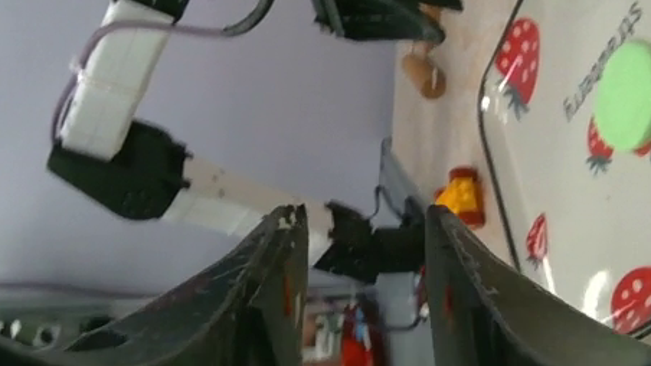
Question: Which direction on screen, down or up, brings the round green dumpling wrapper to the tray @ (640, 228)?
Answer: down

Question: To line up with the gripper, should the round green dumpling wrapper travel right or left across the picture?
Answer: left

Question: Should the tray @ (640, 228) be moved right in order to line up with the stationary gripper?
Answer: Nope

